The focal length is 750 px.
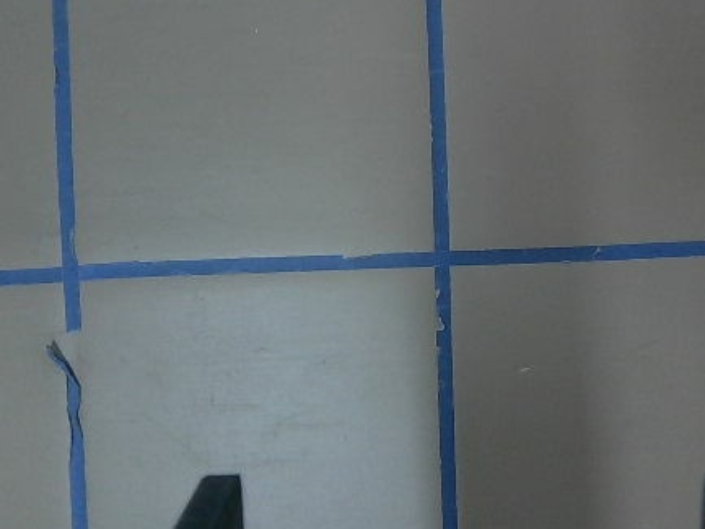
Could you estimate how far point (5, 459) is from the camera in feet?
1.69

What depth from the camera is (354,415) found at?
498 mm

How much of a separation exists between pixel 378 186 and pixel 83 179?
190 mm

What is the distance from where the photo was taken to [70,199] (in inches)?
19.65

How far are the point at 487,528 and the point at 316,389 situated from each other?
0.471 feet

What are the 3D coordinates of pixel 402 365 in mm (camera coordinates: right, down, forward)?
(33, 65, 493)

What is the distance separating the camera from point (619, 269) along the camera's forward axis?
0.48m

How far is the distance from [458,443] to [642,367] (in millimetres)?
130

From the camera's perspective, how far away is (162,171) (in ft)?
1.62

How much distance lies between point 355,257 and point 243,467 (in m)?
0.15

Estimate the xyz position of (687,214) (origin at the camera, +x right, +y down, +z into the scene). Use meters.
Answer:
(0.217, -0.032, 0.474)

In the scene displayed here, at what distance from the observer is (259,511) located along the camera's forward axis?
0.51 m

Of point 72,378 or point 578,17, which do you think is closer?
point 578,17

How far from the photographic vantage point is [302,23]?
481 millimetres

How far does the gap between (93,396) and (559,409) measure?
302 millimetres

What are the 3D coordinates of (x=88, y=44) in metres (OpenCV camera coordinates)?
(-0.169, -0.141, 0.491)

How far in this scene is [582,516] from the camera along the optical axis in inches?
19.42

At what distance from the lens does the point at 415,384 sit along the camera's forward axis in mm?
493

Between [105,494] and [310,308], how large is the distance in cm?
18.0
